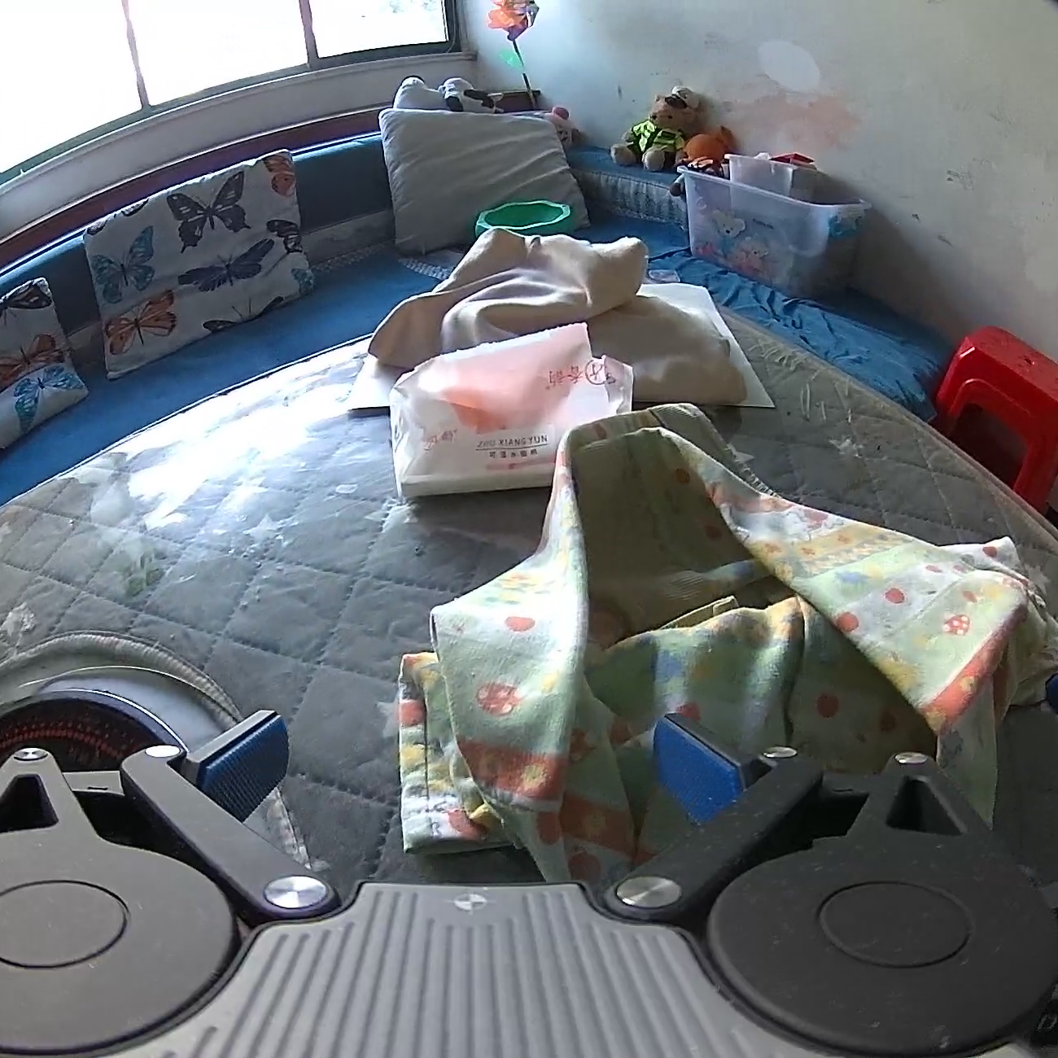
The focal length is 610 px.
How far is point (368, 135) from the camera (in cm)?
154.6
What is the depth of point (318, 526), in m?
0.323
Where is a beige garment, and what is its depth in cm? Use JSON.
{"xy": [552, 302], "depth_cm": 39.1}
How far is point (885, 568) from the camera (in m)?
0.204
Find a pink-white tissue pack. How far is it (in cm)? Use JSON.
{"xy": [511, 416], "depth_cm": 29.9}
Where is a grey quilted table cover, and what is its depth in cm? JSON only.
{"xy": [185, 554], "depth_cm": 32.0}
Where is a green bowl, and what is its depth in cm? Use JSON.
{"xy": [523, 216], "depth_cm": 146.6}
